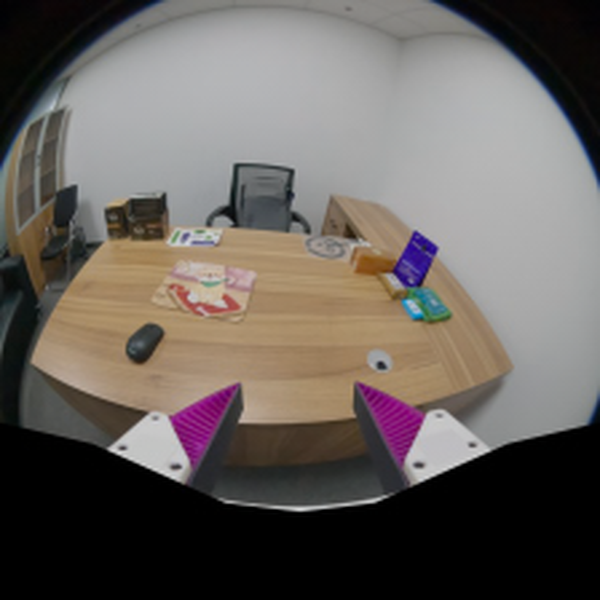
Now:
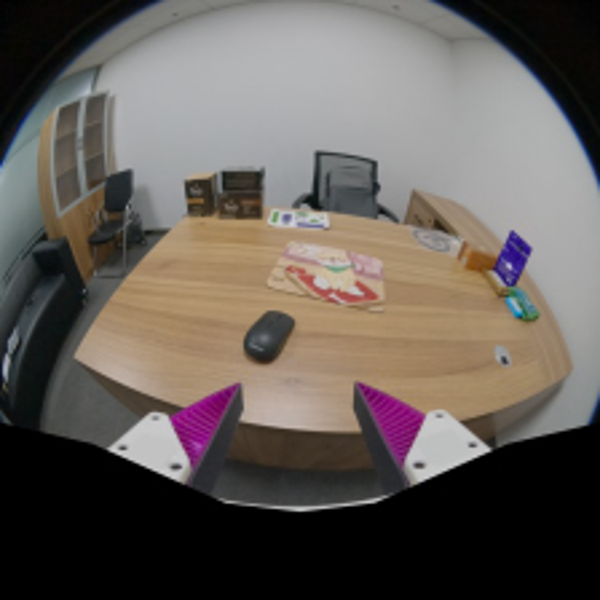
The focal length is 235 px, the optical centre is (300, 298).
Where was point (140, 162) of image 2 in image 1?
[87, 174]
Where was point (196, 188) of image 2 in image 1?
[113, 215]
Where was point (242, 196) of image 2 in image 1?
[147, 221]
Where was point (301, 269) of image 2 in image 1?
[180, 286]
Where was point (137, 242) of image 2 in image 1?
[81, 255]
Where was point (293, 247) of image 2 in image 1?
[180, 266]
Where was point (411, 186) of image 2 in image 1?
[330, 191]
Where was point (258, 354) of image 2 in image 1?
[134, 356]
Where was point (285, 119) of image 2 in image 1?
[212, 131]
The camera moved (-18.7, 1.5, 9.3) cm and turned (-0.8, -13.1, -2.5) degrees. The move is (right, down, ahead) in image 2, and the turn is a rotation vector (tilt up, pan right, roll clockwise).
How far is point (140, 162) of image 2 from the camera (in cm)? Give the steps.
In image 1: (87, 174)
Lens distortion: too large to triangulate
Estimated depth ≈ 155.5 cm
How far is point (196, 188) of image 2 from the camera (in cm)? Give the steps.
In image 1: (113, 215)
Lens distortion: too large to triangulate
Estimated depth ≈ 66.6 cm
